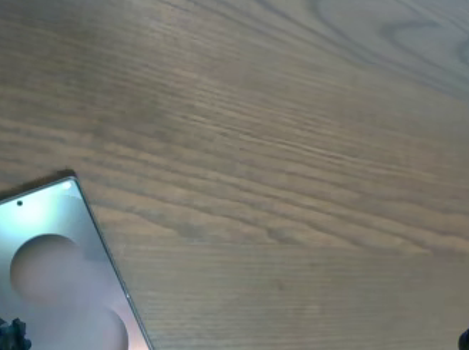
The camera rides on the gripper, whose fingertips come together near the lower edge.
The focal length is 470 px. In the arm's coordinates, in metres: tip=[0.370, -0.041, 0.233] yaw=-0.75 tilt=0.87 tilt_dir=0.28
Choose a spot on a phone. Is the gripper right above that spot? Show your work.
Phone: pixel (37, 253)
Going straight down, the gripper lands at: (49, 316)
Offset right in the image ≈ -0.011 m
Offset up in the image ≈ 0.038 m
Image right, in the arm's axes = (cos(yaw), sin(yaw)) = (cos(-0.75), sin(-0.75)) = (0.732, -0.682)
Image up, in the arm's axes = (-sin(yaw), cos(yaw)) = (0.682, 0.732)
Move = offset right * image right + offset up * image up = -0.011 * (0.732, -0.682) + 0.038 * (0.682, 0.732) = (0.018, 0.035) m
Target = tip + move = (0.370, -0.041) + (0.018, 0.035) = (0.388, -0.006) m
Distance to move = sqrt(0.018^2 + 0.035^2) = 0.039 m
Lined up (within 0.02 m)? 0.039 >= 0.02, so no
